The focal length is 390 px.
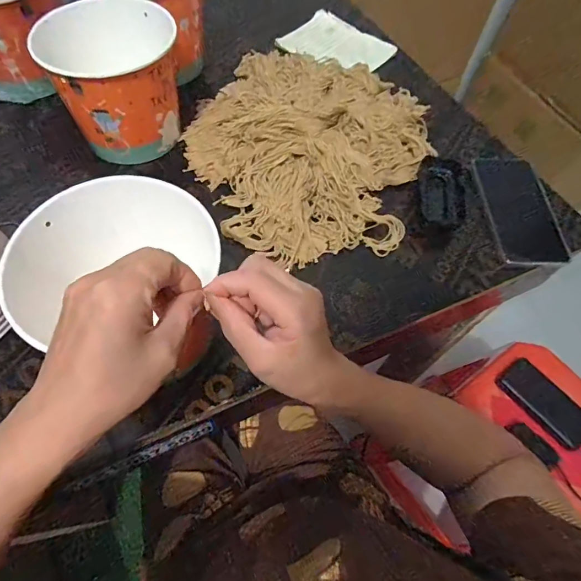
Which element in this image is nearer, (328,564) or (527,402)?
(328,564)

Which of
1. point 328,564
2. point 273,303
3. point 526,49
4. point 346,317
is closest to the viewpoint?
point 273,303

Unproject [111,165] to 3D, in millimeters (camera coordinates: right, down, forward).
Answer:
(-246, -171, 512)

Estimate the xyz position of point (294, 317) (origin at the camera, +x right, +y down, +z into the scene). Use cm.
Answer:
(0.1, 1.7, 25.2)

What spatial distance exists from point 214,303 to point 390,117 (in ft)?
1.338

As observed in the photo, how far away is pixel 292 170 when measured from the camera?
474 mm

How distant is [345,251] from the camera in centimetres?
46.9

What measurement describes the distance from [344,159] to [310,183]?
0.209 ft

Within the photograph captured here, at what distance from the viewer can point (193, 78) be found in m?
0.585

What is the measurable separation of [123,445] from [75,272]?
28.8cm

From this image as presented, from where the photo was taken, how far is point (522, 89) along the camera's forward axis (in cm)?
126.4

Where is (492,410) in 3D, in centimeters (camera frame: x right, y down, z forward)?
(37.0, 22.1, 75.9)

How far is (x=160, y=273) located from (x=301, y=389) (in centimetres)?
13.5

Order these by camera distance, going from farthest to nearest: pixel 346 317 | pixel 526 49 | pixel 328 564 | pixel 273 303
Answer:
pixel 526 49 → pixel 346 317 → pixel 328 564 → pixel 273 303

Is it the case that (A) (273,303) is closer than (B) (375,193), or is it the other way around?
(A) (273,303)

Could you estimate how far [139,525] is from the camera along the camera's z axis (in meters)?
0.473

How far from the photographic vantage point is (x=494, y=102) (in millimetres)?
1363

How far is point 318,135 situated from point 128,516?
1.747ft

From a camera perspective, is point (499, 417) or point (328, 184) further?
point (499, 417)

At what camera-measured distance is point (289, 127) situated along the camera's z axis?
499 millimetres

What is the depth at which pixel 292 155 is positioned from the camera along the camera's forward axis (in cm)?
48.4

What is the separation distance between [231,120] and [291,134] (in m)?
0.092

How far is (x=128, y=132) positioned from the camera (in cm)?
46.8
